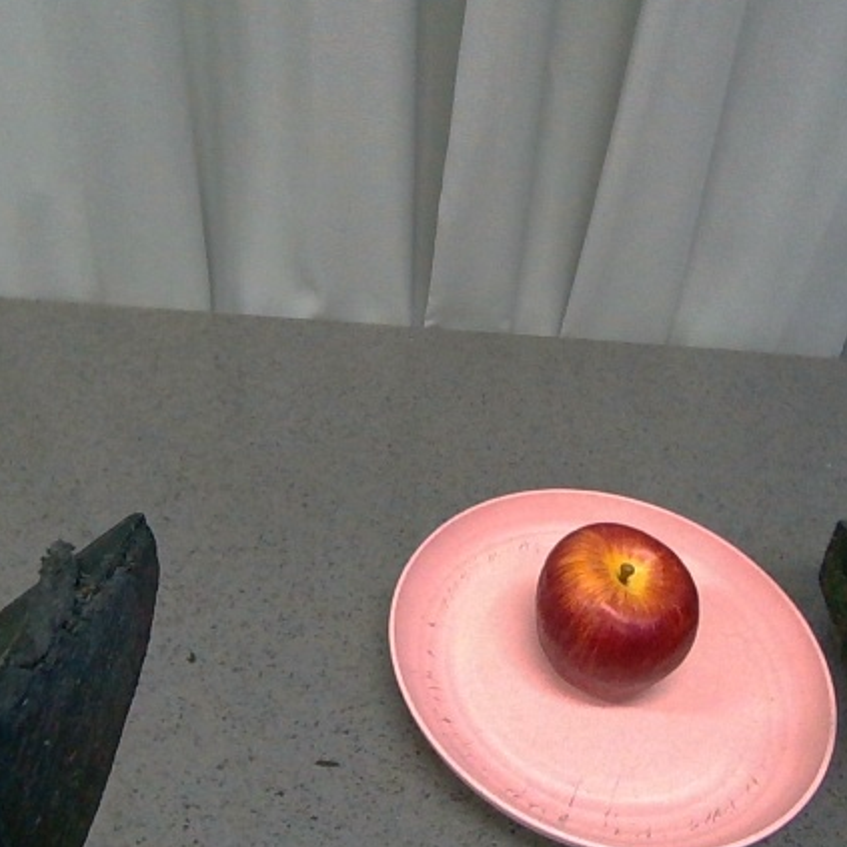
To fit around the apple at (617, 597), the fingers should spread 3.0 in.
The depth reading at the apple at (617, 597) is 14.9 in.
